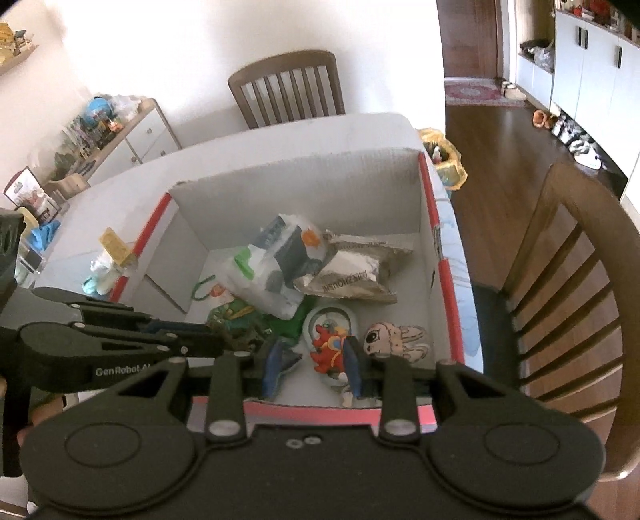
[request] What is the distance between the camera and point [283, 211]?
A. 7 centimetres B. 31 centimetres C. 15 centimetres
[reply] B
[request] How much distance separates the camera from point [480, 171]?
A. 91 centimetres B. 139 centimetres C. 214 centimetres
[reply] B
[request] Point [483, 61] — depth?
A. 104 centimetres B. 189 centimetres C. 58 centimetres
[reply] B
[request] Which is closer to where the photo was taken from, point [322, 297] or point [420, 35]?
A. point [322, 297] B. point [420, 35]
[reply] A
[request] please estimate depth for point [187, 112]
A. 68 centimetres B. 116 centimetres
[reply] B
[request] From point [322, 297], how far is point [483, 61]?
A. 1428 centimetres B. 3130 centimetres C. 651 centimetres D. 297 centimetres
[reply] D
